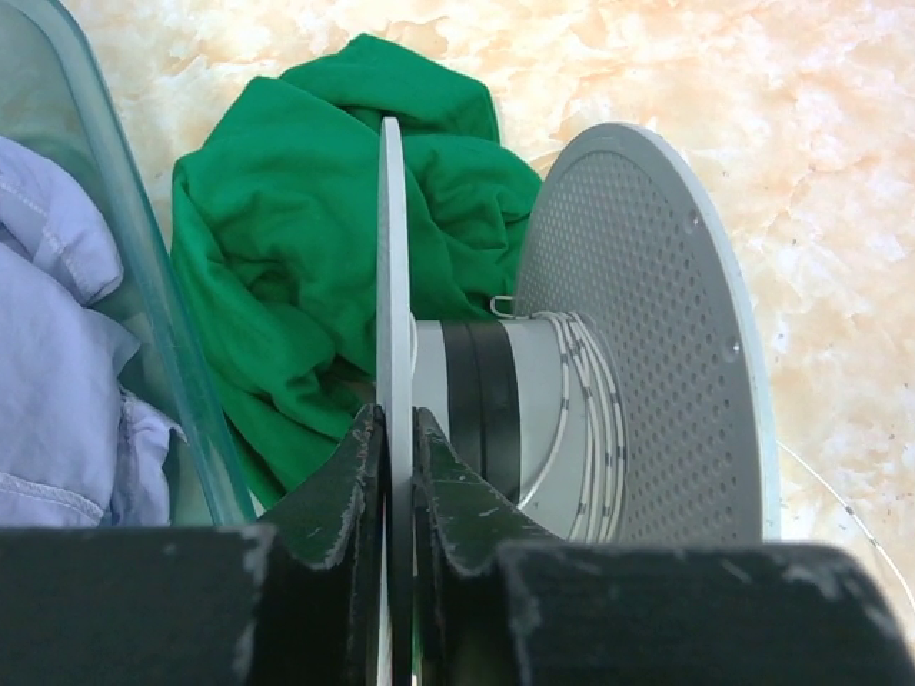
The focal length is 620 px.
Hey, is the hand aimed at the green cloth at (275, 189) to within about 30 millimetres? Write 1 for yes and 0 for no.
0

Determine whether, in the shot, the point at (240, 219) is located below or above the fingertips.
above

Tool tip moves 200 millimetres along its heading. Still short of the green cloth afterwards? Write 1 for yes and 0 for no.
0

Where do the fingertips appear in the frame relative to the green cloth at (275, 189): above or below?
below

